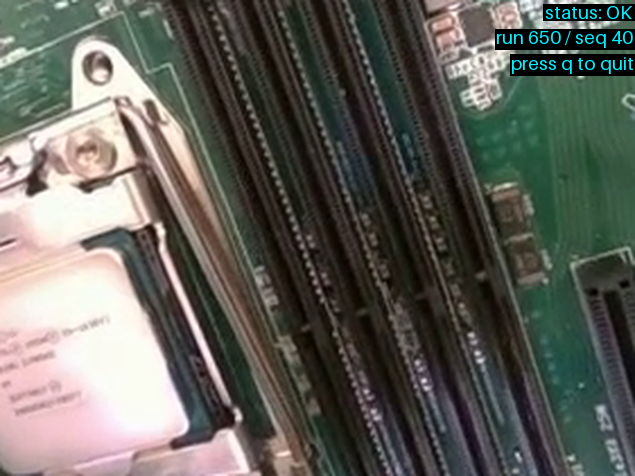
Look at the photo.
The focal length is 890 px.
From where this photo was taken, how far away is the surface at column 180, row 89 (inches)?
5.9 inches

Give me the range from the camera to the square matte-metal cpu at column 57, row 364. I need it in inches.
6.2 inches

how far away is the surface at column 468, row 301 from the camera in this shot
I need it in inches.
5.9 inches

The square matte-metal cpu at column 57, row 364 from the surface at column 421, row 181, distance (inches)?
2.9 inches

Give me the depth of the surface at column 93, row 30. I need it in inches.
5.9 inches

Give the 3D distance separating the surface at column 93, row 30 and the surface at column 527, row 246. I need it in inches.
3.1 inches

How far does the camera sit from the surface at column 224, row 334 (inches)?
6.2 inches

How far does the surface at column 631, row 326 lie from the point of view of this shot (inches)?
5.6 inches

